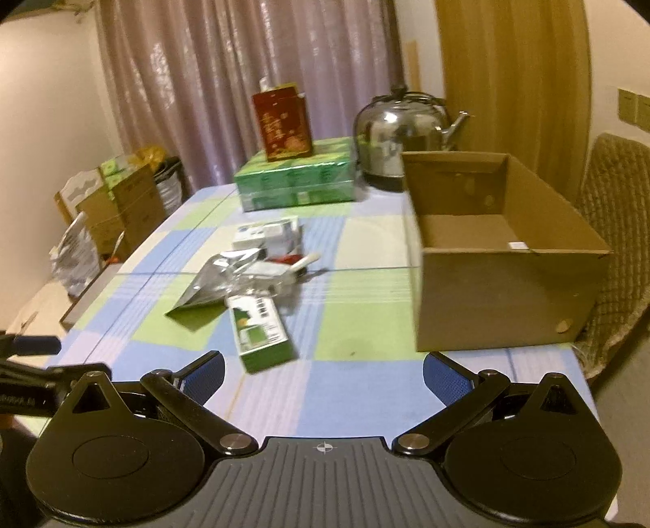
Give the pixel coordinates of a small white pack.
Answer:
[518,245]

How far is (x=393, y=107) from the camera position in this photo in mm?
597

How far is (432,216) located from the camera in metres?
0.545

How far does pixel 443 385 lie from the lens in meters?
0.110

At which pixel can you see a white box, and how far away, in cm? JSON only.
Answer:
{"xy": [264, 236], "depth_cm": 44.4}

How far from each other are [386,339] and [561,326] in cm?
20.8

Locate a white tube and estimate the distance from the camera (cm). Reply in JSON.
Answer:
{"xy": [305, 262], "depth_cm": 44.0}

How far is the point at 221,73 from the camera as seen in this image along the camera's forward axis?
1272mm

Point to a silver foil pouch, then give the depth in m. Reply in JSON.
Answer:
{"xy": [219, 276], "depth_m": 0.432}

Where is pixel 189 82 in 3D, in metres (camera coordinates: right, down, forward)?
(-0.749, -1.119, 1.322)

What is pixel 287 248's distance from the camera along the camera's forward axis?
0.457 m

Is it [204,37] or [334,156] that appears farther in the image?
[204,37]

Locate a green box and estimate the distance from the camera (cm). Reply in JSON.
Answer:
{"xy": [260, 333], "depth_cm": 33.0}

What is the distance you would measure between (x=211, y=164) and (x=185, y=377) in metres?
1.795

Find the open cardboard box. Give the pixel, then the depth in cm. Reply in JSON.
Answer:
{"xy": [500, 301], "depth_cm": 25.3}

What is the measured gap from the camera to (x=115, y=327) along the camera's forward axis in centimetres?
41.9

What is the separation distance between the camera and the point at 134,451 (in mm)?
46

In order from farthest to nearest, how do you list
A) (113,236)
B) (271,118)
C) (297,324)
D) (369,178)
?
(113,236)
(369,178)
(271,118)
(297,324)

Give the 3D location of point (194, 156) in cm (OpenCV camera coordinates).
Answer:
(-77.1, -74.4, 160.0)

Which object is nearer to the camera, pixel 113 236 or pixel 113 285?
pixel 113 285

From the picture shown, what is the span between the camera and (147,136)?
1.574 metres

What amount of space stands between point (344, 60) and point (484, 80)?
93.1cm

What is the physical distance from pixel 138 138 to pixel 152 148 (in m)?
0.343
